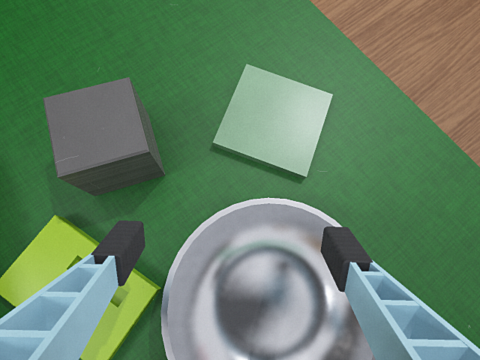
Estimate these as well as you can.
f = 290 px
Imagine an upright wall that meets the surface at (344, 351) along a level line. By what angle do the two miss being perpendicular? 48 deg
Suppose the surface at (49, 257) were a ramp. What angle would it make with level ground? 0 deg
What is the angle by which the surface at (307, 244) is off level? 39 deg
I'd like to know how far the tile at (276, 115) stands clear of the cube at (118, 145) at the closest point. 3 centimeters
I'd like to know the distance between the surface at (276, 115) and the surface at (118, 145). 10 centimeters
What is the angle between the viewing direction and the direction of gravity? 16 deg
